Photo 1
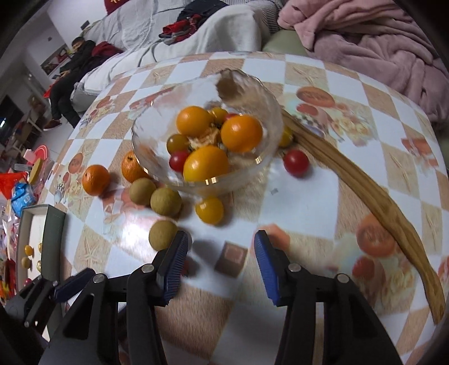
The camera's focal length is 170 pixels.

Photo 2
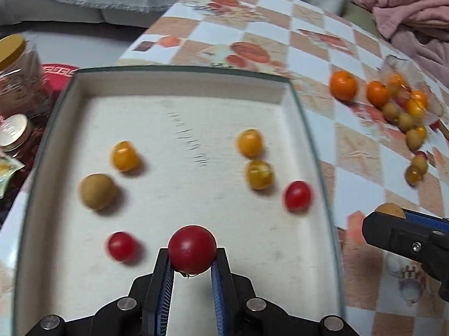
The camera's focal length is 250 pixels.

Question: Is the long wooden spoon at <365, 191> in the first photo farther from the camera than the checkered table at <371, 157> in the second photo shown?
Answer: nope

